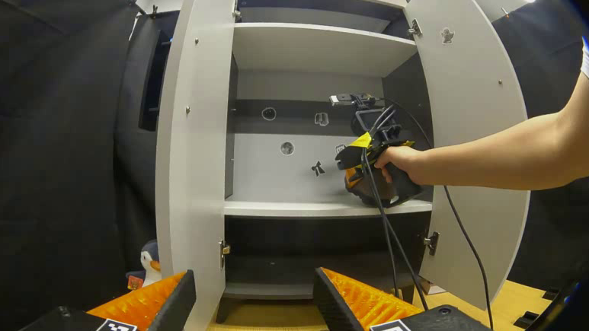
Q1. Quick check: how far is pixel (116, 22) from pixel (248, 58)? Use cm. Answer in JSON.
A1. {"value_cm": 67.6}

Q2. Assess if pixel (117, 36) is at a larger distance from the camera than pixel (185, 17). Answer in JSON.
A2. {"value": true}

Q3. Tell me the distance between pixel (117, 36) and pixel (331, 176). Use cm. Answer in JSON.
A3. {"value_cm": 103.1}

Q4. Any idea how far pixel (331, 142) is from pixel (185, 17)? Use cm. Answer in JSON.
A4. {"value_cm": 57.3}

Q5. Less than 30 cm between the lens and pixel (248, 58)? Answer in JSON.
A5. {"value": false}

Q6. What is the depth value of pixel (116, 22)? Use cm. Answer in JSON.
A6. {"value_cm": 63.5}

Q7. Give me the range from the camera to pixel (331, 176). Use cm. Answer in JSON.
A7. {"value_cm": 72.6}

